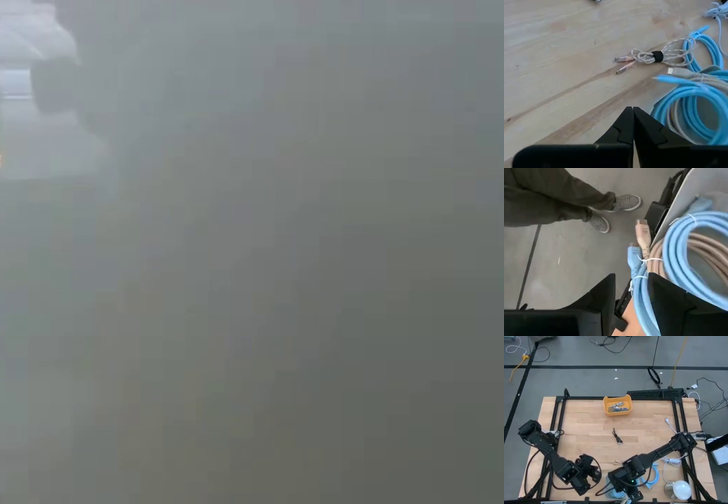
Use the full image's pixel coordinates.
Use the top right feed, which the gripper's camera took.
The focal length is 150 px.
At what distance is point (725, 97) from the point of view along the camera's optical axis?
8.88 inches

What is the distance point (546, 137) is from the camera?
21.5 centimetres

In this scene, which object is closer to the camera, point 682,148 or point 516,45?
point 682,148

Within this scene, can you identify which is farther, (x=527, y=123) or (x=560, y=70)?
(x=560, y=70)

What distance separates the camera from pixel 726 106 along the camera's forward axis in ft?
0.729

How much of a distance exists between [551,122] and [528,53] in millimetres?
110

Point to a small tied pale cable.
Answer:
(654, 57)

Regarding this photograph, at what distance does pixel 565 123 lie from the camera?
228 mm

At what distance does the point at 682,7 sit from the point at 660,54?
0.606ft

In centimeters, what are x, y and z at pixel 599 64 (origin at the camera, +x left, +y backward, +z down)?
(3.0, -27.0, -3.5)

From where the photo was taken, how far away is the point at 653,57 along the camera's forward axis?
12.12 inches

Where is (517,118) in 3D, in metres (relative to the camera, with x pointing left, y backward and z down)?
(0.135, -0.207, 0.048)

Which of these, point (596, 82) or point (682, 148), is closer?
point (682, 148)

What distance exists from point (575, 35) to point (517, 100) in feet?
0.452

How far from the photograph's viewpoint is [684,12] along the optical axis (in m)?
0.393

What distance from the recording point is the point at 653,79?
30.8 cm

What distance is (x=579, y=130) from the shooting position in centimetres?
23.4

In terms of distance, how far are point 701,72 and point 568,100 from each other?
0.240 m
